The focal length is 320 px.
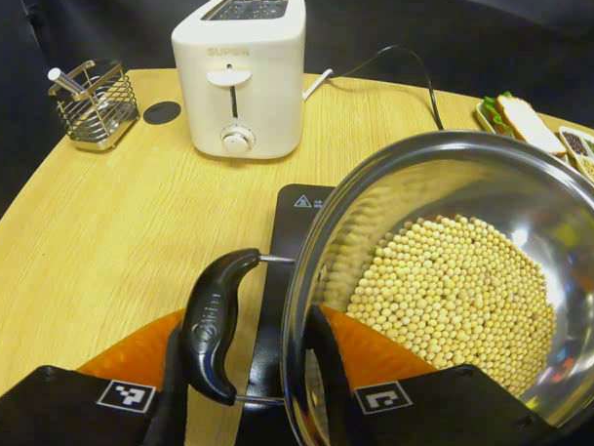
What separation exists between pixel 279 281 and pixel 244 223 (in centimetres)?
8.6

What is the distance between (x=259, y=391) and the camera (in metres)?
0.16

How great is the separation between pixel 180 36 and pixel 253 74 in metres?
0.07

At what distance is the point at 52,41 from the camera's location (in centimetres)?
36.8

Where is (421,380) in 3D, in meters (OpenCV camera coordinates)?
(0.038, 0.055, 0.077)

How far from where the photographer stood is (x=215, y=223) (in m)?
0.26

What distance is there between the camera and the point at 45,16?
0.31 metres

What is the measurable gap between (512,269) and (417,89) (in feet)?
1.24

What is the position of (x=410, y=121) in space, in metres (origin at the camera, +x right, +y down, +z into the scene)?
(0.156, -0.149, 0.380)

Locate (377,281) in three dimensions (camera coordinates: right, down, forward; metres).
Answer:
(0.052, 0.043, 0.192)

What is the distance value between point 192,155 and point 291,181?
109mm

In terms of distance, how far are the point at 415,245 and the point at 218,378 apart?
0.16 m

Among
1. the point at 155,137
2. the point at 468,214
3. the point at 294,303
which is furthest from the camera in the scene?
the point at 155,137

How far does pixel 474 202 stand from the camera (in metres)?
0.21

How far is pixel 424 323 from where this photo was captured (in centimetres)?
17.5

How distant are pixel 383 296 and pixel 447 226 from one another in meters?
0.08

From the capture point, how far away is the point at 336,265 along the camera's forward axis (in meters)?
0.17

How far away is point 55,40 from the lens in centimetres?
36.9

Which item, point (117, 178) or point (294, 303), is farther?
point (117, 178)

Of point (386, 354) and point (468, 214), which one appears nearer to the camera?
point (386, 354)

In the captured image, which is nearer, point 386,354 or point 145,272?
point 386,354

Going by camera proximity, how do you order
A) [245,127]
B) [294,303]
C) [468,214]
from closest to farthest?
[294,303], [468,214], [245,127]

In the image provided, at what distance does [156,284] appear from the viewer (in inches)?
8.84
